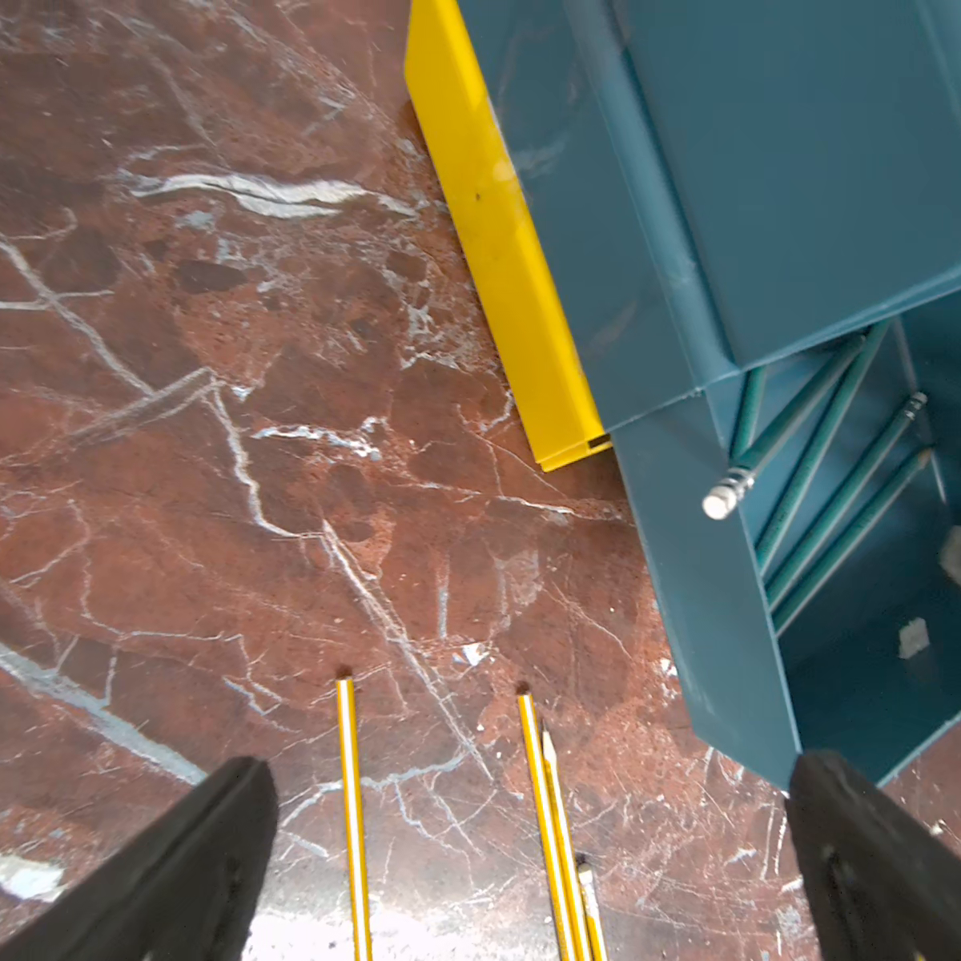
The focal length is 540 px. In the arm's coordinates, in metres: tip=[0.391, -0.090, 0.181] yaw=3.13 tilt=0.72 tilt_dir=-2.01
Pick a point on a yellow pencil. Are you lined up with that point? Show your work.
Yellow pencil: at (343, 682)
Where the gripper would land if lowered straight down: (403, 657)
Error right in the image ≈ -0.027 m
Error up in the image ≈ -0.008 m
Image right, in the arm's axes = (cos(yaw), sin(yaw)) = (cos(3.13), sin(3.13)) = (-1.000, 0.012)
Image up, in the arm's axes = (-sin(yaw), cos(yaw)) = (-0.012, -1.000)
Move = error right × image right + error up × image up = -0.027 × (-1.000, 0.012) + (-0.008) × (-0.012, -1.000) = (0.027, 0.008) m
Target = tip + move = (0.391, -0.090) + (0.027, 0.008) = (0.418, -0.082) m
Length of the move = √(0.027² + 0.008²) = 0.028 m
Lined up (within 0.02 m)? 0.028 ≥ 0.02, so no
